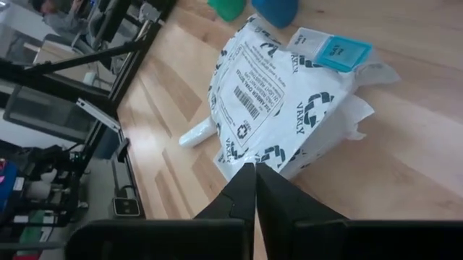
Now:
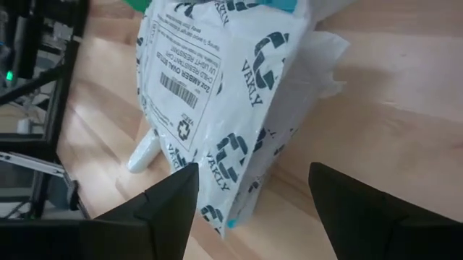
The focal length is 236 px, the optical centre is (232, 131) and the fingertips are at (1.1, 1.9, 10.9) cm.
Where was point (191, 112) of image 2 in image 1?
[251, 121]
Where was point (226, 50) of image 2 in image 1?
[289, 89]
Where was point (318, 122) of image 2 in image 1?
[342, 155]
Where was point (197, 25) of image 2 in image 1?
[274, 63]
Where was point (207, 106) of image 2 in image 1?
[264, 121]
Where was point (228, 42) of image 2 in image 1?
[293, 85]
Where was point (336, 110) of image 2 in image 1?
[358, 150]
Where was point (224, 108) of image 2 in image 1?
[277, 127]
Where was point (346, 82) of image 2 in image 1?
[366, 135]
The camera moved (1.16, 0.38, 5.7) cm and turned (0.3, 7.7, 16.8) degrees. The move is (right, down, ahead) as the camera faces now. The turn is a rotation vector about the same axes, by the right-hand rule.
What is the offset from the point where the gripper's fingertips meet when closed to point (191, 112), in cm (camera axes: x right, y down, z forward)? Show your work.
Match in image 1: (251, 121)
Lens distortion: small
Without the rotation = (251, 121) rotated by (-0.3, -7.7, -16.8) degrees = (216, 122)
Shift in x = 216 - 191 = 25 px
Pixels from centre = 216 - 232 = -16 px
Depth = (focal length * move right - pixels from centre * move ahead) / shift = (236 * 1.16 - (-16) * 5.7) / 25 = (273.76 - (-91.2)) / 25 = 364.96 / 25 = 14.6 cm
Right of the camera = (x - centre x) * depth / focal length = (191 - 232) * 14.6 / 236 = -2.5 cm
Down from the camera = (y - centre y) * depth / focal length = (112 - 131) * 14.6 / 236 = -1.2 cm
Offset = (right, down, depth) - fingertips = (-2.5, -1.2, 14.6) - (1.1, 1.9, 10.9) = (-3.6, -3.1, 3.7) cm
Between the fingers? no
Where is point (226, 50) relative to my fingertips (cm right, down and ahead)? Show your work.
Match in image 1: (289, 89)
Lens distortion: small
Without the rotation = (289, 89) rotated by (-0.3, -7.7, -16.8) degrees = (243, 81)
Shift in y = 81 - 50 = 31 px
Pixels from centre = 81 - 131 = -50 px
Depth = (focal length * move down - pixels from centre * move ahead) / shift = (236 * 0.38 - (-50) * 5.7) / 31 = (89.68 - (-285)) / 31 = 374.68 / 31 = 12.1 cm
Right of the camera = (x - centre x) * depth / focal length = (226 - 232) * 12.1 / 236 = -0.3 cm
Down from the camera = (y - centre y) * depth / focal length = (50 - 131) * 12.1 / 236 = -4.2 cm
Offset = (right, down, depth) - fingertips = (-0.3, -4.2, 12.1) - (1.1, 1.9, 10.9) = (-1.4, -6.1, 1.2) cm
Between the fingers? no
